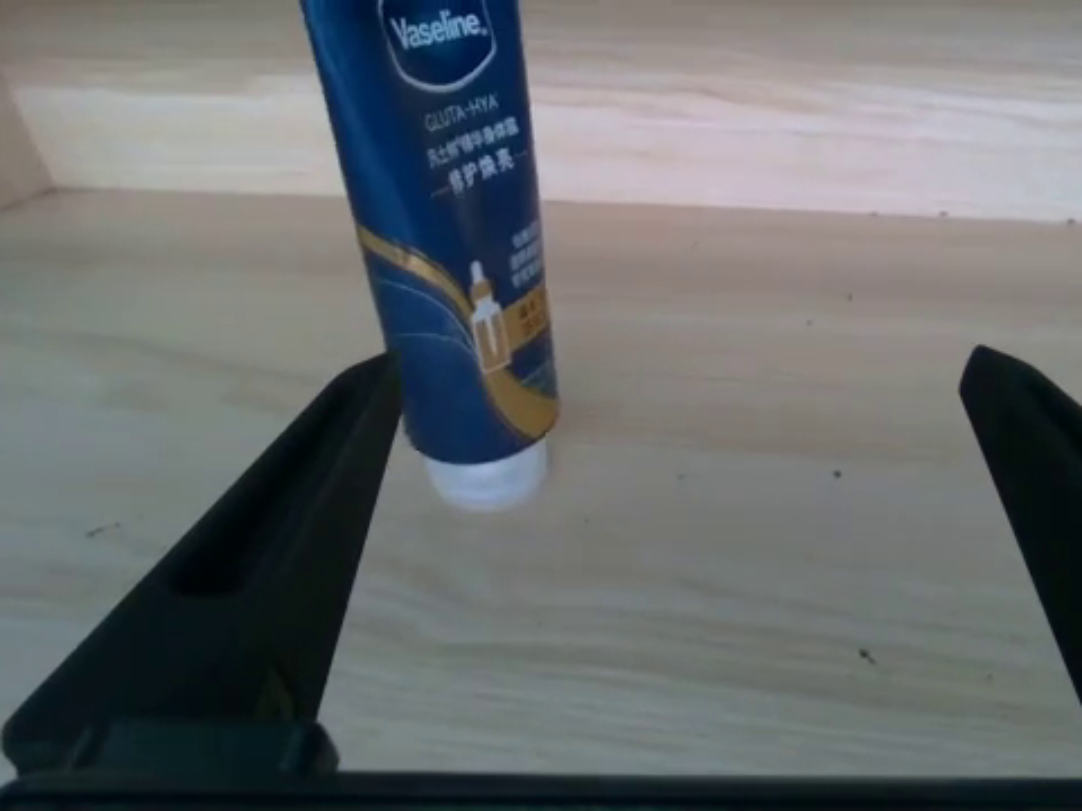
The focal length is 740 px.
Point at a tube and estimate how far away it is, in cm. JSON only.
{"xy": [445, 248], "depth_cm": 23.5}
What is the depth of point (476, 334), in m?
0.255
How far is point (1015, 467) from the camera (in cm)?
10.6
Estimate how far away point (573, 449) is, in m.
0.336
